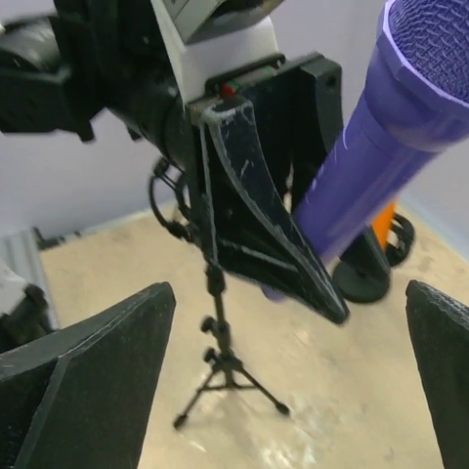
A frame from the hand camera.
**Question:** If I push the microphone from its left side, will it move toward the centre or away from the centre of the photo?
**Answer:** away from the centre

**Question:** Dragging the microphone to the right in the image: toward the centre or away from the centre?
**Answer:** away from the centre

